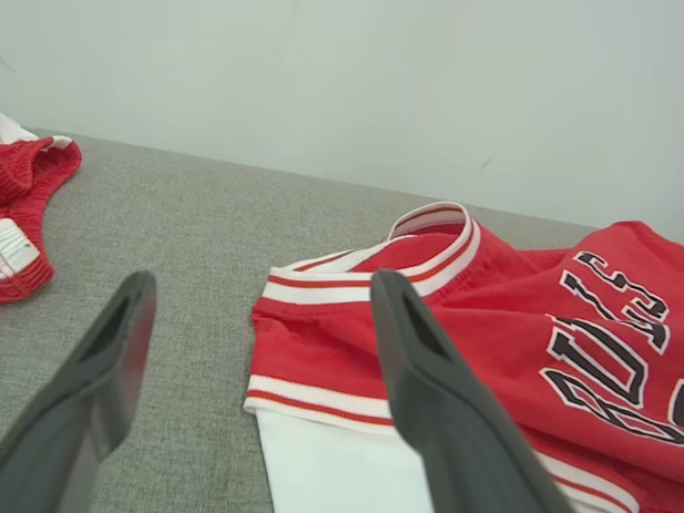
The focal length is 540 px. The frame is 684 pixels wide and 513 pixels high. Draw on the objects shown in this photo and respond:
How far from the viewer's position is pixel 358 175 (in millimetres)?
636

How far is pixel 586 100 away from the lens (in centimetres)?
64.0

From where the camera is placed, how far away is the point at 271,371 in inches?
8.53

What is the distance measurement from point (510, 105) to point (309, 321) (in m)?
0.479

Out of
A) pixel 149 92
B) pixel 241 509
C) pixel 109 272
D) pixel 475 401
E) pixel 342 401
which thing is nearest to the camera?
pixel 475 401

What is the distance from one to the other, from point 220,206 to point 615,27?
1.636 ft

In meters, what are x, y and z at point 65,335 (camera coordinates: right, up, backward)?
(-0.118, -0.033, -0.211)

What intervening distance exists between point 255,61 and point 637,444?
1.601 feet

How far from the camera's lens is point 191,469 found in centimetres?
18.2

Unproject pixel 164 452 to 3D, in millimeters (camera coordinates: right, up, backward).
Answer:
(-64, -71, -183)

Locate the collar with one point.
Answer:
(389, 252)

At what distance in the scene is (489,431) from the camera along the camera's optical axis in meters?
0.070

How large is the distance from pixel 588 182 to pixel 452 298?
49.1cm

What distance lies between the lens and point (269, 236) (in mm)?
324

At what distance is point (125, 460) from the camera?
0.175 m

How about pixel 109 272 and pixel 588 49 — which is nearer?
pixel 109 272

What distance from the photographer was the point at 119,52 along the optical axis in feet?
1.745

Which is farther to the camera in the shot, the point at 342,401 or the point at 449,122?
the point at 449,122
